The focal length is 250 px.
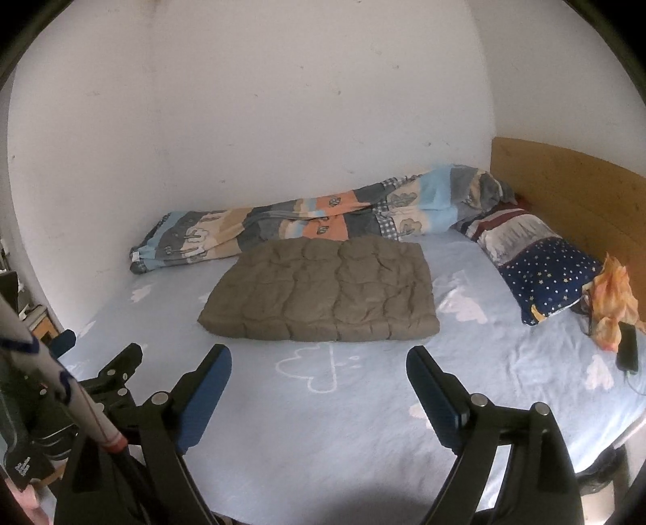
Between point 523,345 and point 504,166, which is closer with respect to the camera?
point 523,345

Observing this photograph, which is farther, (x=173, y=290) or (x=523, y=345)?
(x=173, y=290)

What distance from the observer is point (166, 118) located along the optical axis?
3.498 ft

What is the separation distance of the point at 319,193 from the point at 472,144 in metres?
0.925

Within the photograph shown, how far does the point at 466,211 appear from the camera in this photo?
79.7 centimetres

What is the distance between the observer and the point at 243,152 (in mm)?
1199

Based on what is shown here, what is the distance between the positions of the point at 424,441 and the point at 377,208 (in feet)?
2.659

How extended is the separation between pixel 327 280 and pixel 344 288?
4.3 centimetres

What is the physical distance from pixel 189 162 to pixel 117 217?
1.882ft

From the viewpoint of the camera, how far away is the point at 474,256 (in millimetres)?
713

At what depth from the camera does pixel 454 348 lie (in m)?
0.426

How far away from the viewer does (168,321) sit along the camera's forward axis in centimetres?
64.7

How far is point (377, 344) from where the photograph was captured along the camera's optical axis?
0.480 metres

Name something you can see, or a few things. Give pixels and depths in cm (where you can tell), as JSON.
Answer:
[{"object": "headboard", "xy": [565, 194]}, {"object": "pillow", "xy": [541, 263]}, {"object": "bed", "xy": [363, 424], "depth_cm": 33.7}, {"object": "crumpled cloth", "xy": [616, 307]}, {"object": "phone", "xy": [628, 351]}]

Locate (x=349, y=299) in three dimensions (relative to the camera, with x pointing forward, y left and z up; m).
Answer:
(0.489, -0.061, -0.039)

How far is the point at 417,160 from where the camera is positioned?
3.712 ft

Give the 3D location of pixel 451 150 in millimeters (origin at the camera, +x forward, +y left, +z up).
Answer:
(1067, -710, 693)

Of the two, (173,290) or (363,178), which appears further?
(363,178)
